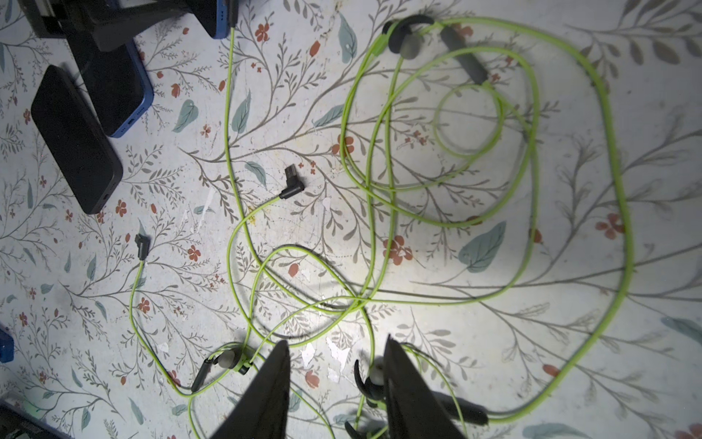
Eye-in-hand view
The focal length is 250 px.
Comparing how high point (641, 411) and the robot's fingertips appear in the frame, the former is lower.
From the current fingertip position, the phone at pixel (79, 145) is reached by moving 10.9 inches to the left, 1.4 inches up and 7.7 inches forward.
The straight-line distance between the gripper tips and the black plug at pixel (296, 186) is 4.5 inches.
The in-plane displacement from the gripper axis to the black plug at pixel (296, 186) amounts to 1.3 inches to the left and 1.0 inches up.
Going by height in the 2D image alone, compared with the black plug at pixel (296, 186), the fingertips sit lower.
